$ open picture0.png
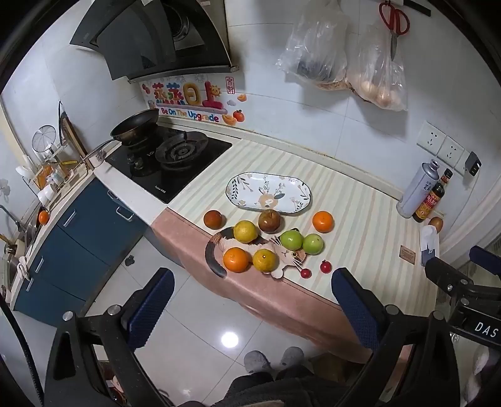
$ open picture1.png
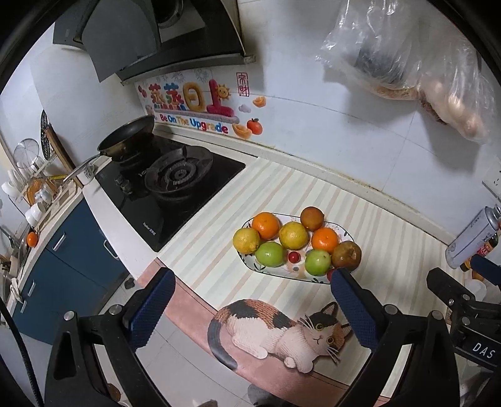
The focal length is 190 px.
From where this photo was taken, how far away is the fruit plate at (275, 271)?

39.6 centimeters.

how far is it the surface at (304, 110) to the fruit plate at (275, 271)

41.1 centimeters.

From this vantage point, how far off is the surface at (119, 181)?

62.5 centimeters.

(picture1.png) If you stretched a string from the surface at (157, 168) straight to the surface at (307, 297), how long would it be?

62.7 centimeters.

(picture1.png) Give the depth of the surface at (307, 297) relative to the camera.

36.8 centimeters.

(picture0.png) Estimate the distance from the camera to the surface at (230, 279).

48.2 centimeters.

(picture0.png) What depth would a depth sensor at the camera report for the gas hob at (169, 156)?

78.1 centimeters.

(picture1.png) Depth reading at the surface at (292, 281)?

39.4 centimeters.

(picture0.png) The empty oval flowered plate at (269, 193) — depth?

64.2 centimeters.

